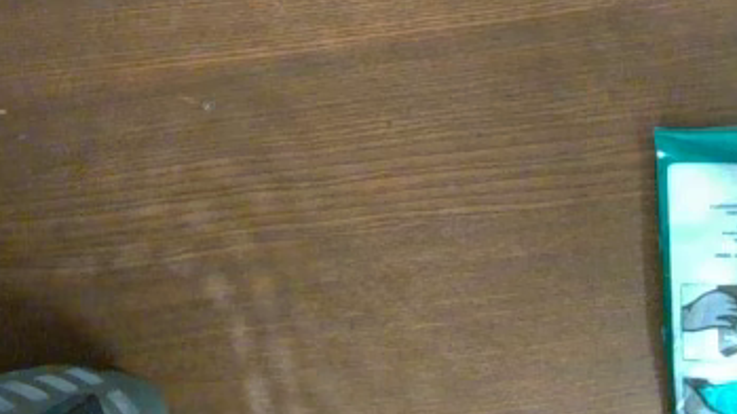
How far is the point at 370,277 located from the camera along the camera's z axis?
384 mm

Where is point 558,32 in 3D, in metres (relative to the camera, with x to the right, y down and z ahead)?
(0.104, -0.096, 0.364)

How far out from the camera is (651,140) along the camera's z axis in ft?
1.161

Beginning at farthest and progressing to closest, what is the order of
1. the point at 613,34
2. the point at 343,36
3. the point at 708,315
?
1. the point at 343,36
2. the point at 613,34
3. the point at 708,315

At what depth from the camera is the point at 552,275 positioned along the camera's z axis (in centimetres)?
36.4

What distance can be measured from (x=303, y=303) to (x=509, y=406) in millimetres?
127

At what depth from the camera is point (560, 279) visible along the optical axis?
0.363 metres

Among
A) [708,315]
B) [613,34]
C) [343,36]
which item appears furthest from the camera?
[343,36]

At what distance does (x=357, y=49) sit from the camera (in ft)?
1.269

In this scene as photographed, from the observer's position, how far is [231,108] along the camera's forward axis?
0.401 meters

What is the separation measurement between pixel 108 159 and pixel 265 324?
132mm

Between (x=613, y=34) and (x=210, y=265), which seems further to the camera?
(x=210, y=265)

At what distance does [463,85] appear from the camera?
37.5 centimetres

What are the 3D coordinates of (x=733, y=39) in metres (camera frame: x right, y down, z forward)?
(0.197, -0.091, 0.346)

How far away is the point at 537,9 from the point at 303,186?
0.536ft

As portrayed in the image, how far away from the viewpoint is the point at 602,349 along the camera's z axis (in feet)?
1.175

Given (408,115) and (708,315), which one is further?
(408,115)

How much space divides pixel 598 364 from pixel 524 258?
69 millimetres

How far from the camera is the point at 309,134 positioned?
39.2 cm

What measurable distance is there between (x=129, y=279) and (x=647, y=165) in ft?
0.975

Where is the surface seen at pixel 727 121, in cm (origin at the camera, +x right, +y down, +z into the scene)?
(19.2, -4.6, 34.6)

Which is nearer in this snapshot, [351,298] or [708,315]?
[708,315]

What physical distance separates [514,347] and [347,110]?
16.0cm
